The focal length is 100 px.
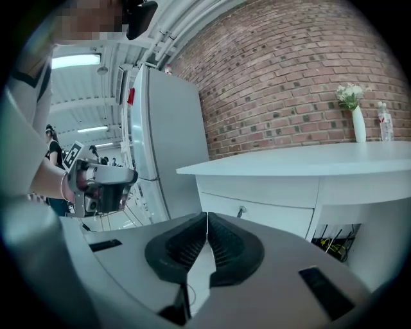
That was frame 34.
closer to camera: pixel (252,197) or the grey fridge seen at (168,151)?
pixel (252,197)
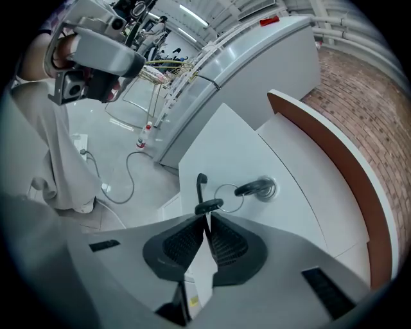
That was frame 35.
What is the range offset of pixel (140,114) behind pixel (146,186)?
33.6 centimetres
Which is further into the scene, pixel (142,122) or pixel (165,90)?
pixel (165,90)
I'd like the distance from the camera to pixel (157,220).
49.5 centimetres
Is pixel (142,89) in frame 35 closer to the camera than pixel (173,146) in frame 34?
no
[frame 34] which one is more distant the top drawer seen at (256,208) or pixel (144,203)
pixel (144,203)
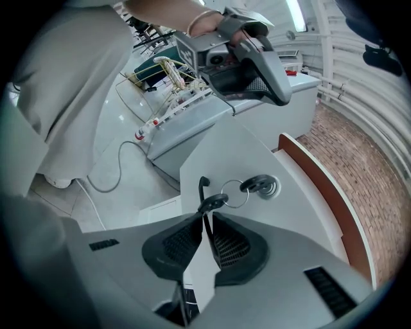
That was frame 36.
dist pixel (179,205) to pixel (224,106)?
57.9 centimetres
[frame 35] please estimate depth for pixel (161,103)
145.0 centimetres
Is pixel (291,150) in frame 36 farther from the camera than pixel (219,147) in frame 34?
no
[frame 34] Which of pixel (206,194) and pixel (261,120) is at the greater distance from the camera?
pixel (261,120)
